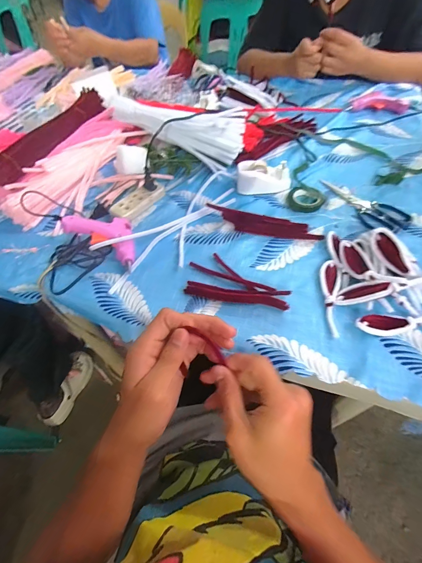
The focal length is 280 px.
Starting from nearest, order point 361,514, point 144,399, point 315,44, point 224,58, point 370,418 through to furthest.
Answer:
1. point 144,399
2. point 315,44
3. point 361,514
4. point 370,418
5. point 224,58

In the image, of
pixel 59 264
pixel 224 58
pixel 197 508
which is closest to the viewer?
pixel 197 508

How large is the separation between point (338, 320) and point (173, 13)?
5.262ft

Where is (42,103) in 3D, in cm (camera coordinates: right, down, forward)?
(-51.6, -54.3, 86.9)

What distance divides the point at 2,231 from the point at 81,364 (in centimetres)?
66.6

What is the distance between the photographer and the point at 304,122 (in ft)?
2.247

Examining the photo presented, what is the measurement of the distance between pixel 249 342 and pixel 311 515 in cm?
17.9

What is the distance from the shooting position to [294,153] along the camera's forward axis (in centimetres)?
62.6

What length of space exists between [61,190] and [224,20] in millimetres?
1568

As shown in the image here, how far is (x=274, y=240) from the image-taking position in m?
0.477

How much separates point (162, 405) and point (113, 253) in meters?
0.290

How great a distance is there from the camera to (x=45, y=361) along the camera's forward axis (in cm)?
120.8

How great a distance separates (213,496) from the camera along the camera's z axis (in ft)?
1.215

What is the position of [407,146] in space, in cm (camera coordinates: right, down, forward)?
(42.8, -29.3, 61.7)

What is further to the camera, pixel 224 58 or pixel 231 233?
pixel 224 58

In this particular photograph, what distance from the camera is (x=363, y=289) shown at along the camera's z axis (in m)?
0.381

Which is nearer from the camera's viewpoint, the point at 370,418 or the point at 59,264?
the point at 59,264

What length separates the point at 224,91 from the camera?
2.662 ft

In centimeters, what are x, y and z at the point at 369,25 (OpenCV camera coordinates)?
(46.0, -74.2, 82.4)

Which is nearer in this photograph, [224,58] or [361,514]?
[361,514]

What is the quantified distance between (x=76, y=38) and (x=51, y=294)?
2.962 feet

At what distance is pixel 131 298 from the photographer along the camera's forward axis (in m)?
0.418

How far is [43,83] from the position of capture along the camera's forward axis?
0.970 metres
